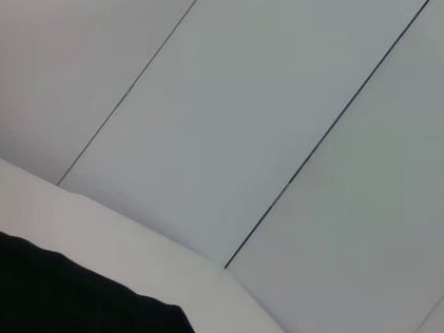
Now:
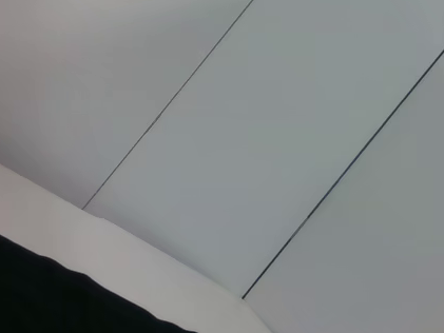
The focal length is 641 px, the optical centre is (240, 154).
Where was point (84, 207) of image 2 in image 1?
[59, 183]
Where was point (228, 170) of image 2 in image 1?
[205, 139]
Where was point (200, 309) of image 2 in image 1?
[182, 281]
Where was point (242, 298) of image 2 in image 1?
[224, 268]
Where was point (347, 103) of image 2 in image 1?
[324, 67]
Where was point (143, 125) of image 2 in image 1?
[116, 97]
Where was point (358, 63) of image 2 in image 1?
[334, 26]
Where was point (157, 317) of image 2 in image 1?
[137, 293]
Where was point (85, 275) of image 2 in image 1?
[60, 254]
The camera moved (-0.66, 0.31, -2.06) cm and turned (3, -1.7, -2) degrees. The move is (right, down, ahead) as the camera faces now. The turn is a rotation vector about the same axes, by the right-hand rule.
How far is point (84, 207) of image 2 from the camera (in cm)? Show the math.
Same point in image 1: (59, 183)
Lens distortion: small
Corrected for the turn = (59, 183) rotated by (-3, 1.7, 2) degrees = (77, 210)
Parallax in x = 77 - 84 = -7 px, too small to triangulate
Depth ~ 108.1 cm
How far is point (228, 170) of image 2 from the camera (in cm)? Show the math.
Same point in image 1: (205, 139)
Lens distortion: small
Corrected for the turn = (205, 139) rotated by (-3, 1.7, 2) degrees = (224, 172)
Parallax in x = 224 - 228 = -4 px, too small to triangulate
Depth ~ 115.7 cm
